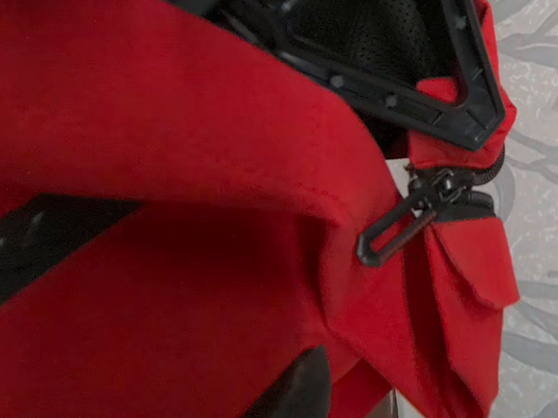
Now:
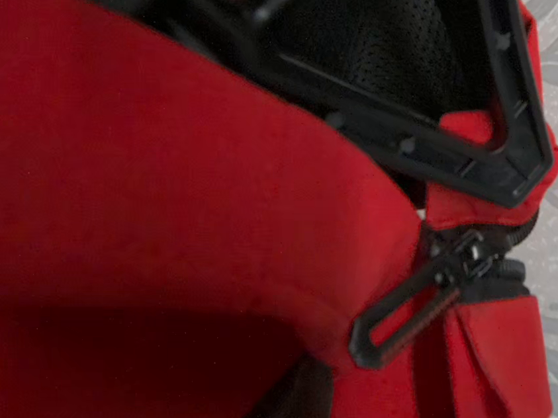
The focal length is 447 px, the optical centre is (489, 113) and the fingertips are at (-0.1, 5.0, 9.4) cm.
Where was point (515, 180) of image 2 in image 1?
[476, 129]
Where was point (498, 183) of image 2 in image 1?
[463, 131]
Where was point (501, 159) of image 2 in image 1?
[464, 112]
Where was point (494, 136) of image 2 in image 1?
[458, 95]
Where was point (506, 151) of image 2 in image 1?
[467, 106]
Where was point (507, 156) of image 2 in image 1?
[468, 110]
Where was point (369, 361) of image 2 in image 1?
[372, 261]
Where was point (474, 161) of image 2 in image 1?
[443, 113]
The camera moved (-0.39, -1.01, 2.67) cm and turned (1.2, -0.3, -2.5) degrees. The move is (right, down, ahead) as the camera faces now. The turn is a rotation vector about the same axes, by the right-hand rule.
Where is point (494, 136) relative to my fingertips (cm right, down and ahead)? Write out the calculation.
In image 1: (458, 95)
Lens distortion: small, but non-square pixels can throw off triangulation
Estimated depth ≈ 9.8 cm
Right of the camera = (x - centre x) · depth / focal length = (494 - 489) · 9.8 / 447 = 0.1 cm
Down from the camera = (y - centre y) · depth / focal length = (136 - 113) · 9.8 / 447 = 0.5 cm
Offset = (right, down, depth) - fingertips = (0.1, 0.5, 9.8) - (-0.1, 5.0, 9.4) = (0.2, -4.5, 0.4) cm
Would the fingertips close on that exact spot? no
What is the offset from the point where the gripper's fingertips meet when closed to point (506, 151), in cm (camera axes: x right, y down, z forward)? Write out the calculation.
In image 1: (467, 106)
Lens distortion: small, but non-square pixels can throw off triangulation
Estimated depth ≈ 9.7 cm
Right of the camera = (x - centre x) · depth / focal length = (506 - 489) · 9.7 / 447 = 0.4 cm
Down from the camera = (y - centre y) · depth / focal length = (151 - 113) · 9.7 / 447 = 0.8 cm
Offset = (right, down, depth) - fingertips = (0.4, 0.8, 9.7) - (-0.1, 5.0, 9.4) = (0.5, -4.2, 0.3) cm
Would the fingertips close on that exact spot? no
